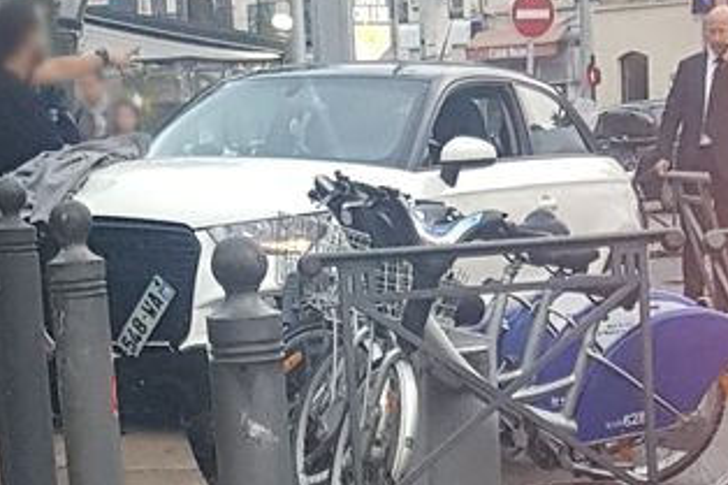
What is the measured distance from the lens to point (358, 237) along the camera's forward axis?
5.38 metres

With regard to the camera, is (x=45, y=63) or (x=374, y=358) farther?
(x=45, y=63)

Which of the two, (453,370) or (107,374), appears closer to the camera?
(107,374)

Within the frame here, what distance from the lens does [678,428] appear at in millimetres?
5262

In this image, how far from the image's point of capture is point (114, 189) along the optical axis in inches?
254

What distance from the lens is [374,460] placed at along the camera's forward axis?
4.89m

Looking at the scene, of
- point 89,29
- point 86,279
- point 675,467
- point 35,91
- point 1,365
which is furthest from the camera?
point 89,29

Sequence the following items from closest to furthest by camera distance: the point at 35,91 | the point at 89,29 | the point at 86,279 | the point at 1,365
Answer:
the point at 86,279 → the point at 1,365 → the point at 35,91 → the point at 89,29

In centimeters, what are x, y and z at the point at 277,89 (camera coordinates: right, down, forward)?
(-43, -76, 740)

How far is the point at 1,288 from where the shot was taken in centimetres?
429

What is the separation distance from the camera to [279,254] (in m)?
5.84

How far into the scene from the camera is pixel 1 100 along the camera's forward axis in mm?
6687

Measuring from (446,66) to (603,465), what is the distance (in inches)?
120

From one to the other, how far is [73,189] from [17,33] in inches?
33.6

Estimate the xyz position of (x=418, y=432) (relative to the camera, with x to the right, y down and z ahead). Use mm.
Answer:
(175, 611, 4827)

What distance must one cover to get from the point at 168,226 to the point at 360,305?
6.02 ft

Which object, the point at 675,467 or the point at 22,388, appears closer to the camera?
the point at 22,388

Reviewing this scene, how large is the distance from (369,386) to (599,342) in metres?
0.79

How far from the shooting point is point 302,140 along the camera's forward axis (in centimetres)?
697

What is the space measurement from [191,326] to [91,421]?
89.8 inches

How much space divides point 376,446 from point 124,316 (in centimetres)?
172

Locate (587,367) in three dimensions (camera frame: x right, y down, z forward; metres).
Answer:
(0.74, 0.41, 4.97)

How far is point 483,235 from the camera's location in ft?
16.8
